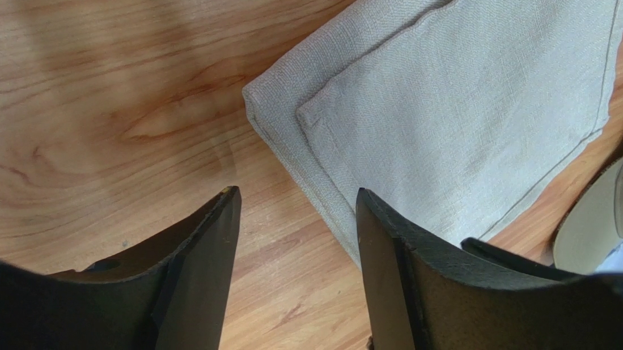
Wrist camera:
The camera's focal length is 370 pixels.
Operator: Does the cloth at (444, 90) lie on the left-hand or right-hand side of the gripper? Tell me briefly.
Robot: Right, I think.
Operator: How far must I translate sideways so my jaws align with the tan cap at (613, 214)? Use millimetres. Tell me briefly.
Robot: From here, 337 millimeters right.
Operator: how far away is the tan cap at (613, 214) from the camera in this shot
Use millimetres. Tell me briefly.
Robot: I'd say 391 millimeters.
